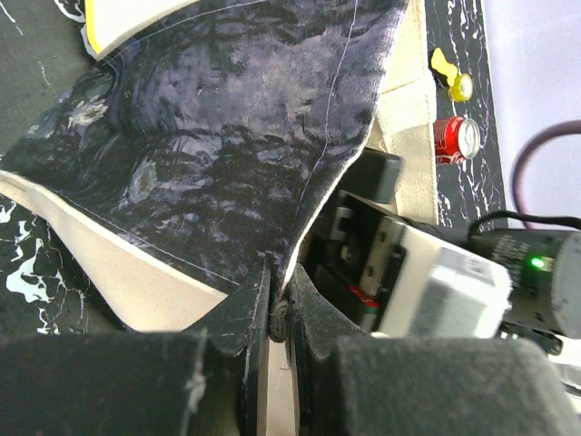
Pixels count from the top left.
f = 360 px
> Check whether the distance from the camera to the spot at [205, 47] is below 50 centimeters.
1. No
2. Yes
2. Yes
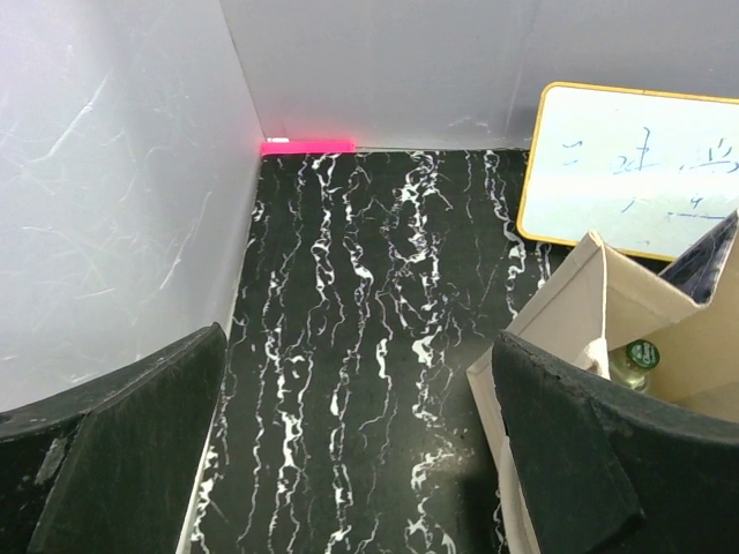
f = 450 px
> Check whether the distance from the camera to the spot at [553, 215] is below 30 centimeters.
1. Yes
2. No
2. No
